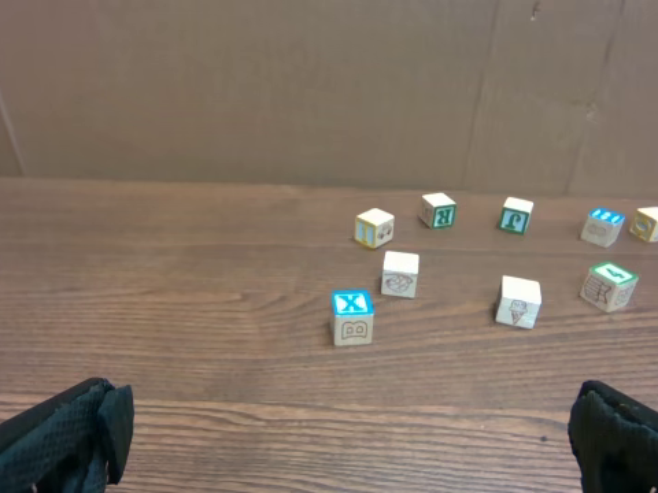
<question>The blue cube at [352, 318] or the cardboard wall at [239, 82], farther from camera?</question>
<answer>cardboard wall</answer>
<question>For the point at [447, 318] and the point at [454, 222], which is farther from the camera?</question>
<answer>point at [454, 222]</answer>
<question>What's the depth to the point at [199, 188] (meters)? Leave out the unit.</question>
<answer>0.605</answer>
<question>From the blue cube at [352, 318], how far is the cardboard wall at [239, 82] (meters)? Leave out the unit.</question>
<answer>0.380</answer>
